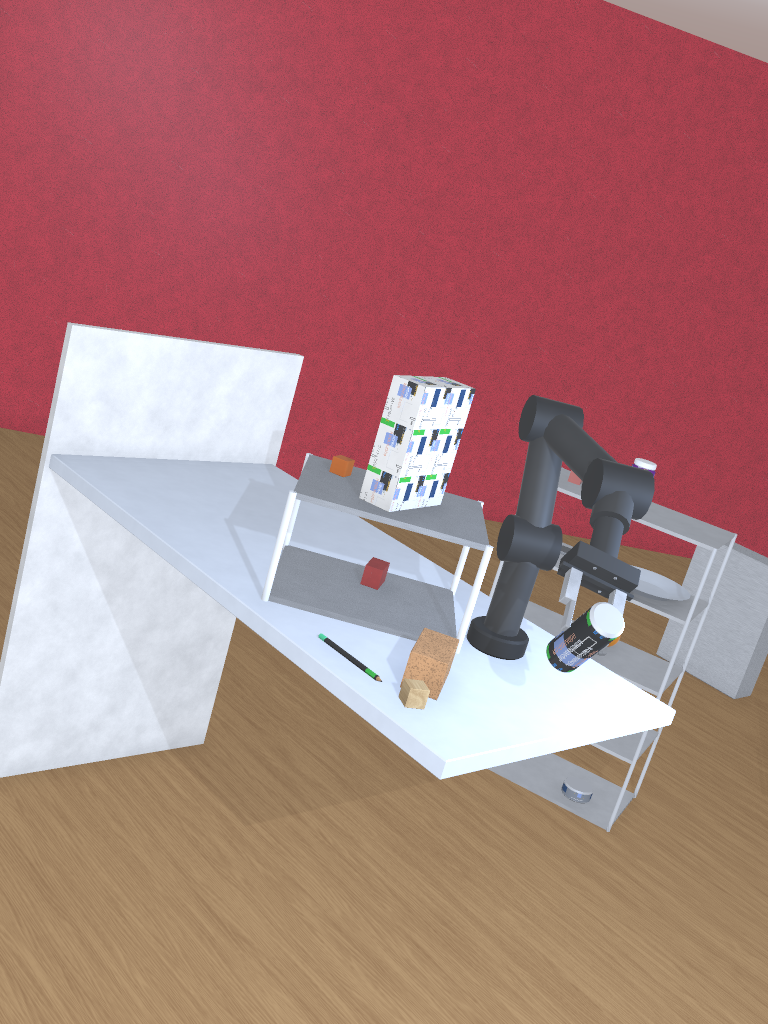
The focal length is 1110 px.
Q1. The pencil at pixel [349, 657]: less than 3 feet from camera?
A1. no

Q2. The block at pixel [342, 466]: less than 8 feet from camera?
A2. yes

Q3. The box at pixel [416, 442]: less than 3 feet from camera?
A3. no

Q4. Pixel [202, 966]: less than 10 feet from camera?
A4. yes

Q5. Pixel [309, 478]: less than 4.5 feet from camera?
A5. no

